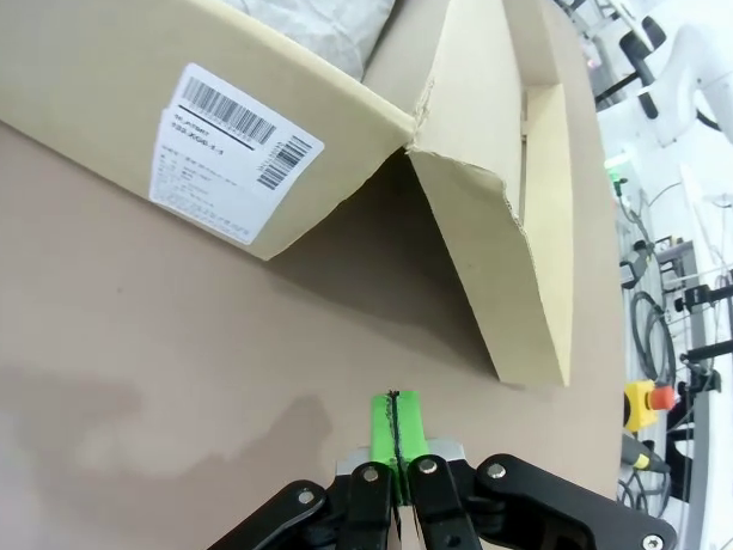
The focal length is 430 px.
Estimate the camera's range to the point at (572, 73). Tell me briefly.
The camera is separated from the point at (572, 73) by 22.1 in.

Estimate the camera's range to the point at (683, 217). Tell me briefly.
The camera is separated from the point at (683, 217) by 35.8 in.

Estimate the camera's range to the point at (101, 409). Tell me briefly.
The camera is separated from the point at (101, 409) by 5.9 in.

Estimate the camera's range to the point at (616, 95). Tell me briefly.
The camera is separated from the point at (616, 95) by 99.7 in.

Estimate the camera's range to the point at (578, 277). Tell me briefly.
The camera is separated from the point at (578, 277) by 15.1 in.

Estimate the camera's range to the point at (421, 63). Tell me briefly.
The camera is separated from the point at (421, 63) by 5.7 in.

